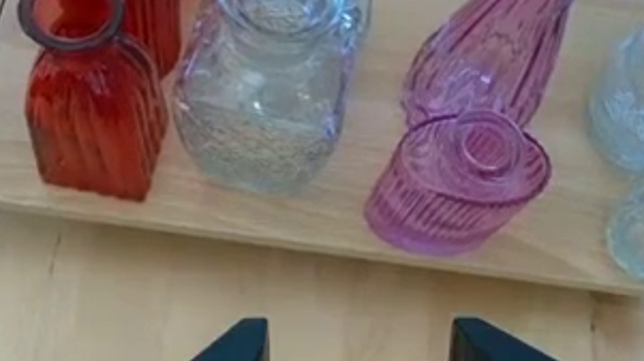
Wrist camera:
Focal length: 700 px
Would a 4 cm slot accommodate the pink bottle vase at column 469, row 171 widthwise?
A: Yes
B: No
-> B: No
If I'm looking through this camera, how far away is the pink bottle vase at column 469, row 171?
A: 29.0 cm
B: 60.3 cm
-> A: 29.0 cm
